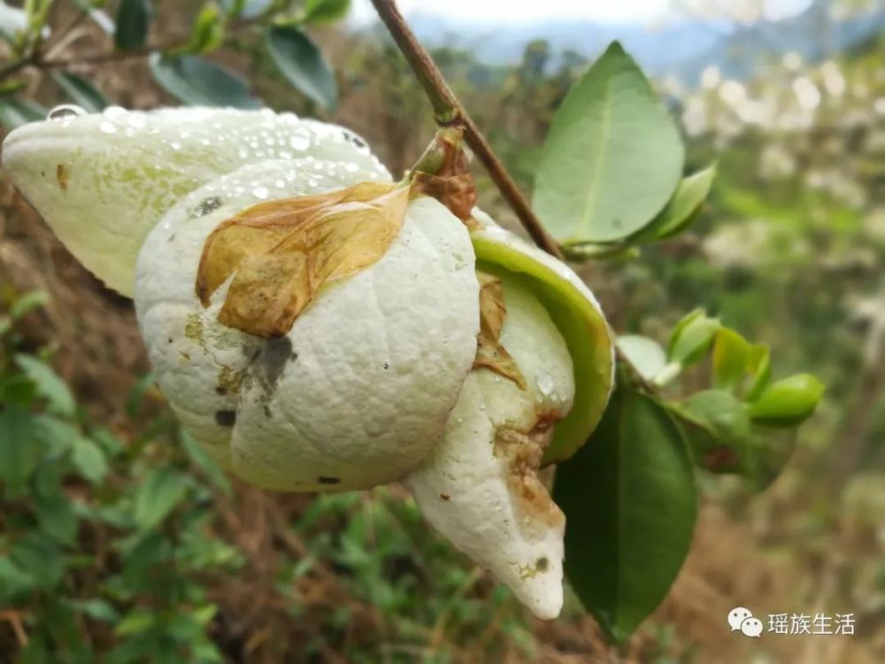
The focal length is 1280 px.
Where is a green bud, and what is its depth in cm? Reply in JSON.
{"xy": [788, 401], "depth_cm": 28.4}
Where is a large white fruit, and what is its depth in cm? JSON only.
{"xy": [329, 351], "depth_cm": 18.9}
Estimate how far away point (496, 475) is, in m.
0.198
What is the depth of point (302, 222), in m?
0.199
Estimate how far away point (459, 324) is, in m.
0.191
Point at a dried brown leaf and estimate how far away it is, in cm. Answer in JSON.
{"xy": [296, 251], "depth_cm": 19.5}
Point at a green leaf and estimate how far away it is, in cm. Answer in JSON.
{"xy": [627, 512], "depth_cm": 26.3}
